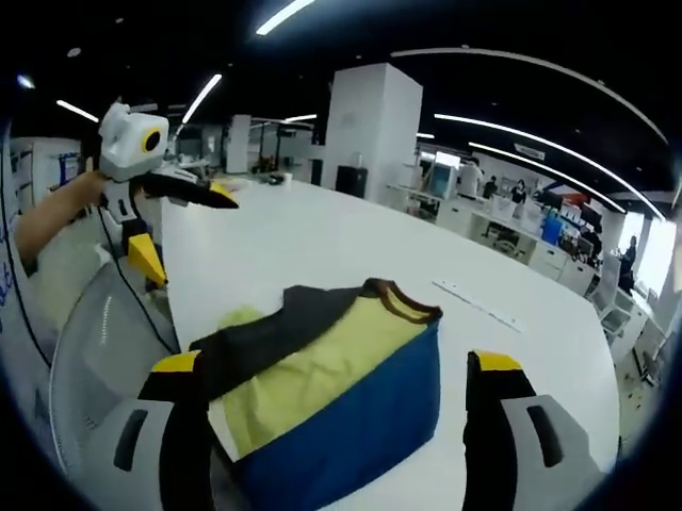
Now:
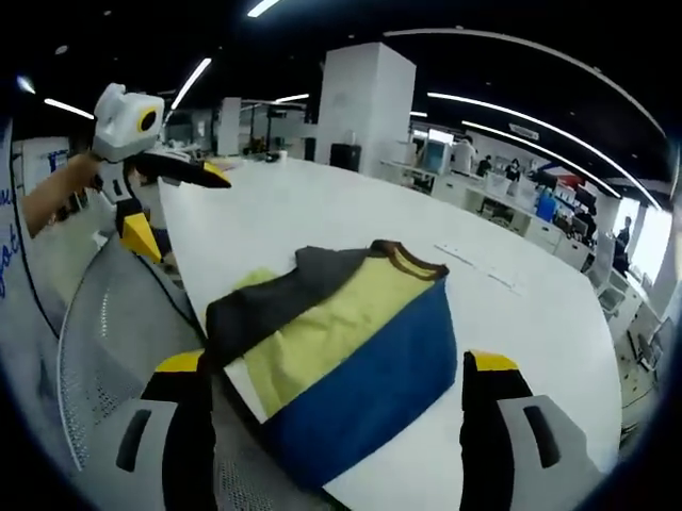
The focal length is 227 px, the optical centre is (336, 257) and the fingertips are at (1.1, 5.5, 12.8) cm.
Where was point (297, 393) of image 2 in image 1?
[270, 439]
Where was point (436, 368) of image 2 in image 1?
[417, 421]
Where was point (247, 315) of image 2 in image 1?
[228, 356]
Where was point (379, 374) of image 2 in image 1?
[355, 426]
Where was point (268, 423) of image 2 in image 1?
[239, 462]
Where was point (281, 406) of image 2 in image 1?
[253, 449]
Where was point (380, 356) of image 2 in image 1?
[358, 407]
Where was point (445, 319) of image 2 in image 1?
[434, 368]
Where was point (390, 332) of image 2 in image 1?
[374, 381]
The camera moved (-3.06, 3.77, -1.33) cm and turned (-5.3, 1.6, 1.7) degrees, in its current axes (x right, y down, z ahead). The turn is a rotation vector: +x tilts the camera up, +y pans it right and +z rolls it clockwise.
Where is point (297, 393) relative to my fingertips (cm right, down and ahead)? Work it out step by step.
Match in image 1: (270, 439)
Lens distortion: too large to triangulate
Depth ≈ 19.6 cm
Right of the camera ≈ -3.9 cm
Down from the camera ≈ 13.8 cm
Offset = (right, down, depth) − fingertips = (-3.9, 13.8, 19.6) − (1.1, 5.5, 12.8) = (-5.0, 8.3, 6.8) cm
Is that point where the fingertips would close? no
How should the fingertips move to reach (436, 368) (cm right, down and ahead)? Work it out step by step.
Match in image 1: (417, 421)
Lens distortion: too large to triangulate
Depth ≈ 24.5 cm
Right of the camera ≈ 12.8 cm
Down from the camera ≈ 14.4 cm
Offset = (right, down, depth) − fingertips = (12.8, 14.4, 24.5) − (1.1, 5.5, 12.8) = (11.7, 8.9, 11.7) cm
Is that point where the fingertips would close? no
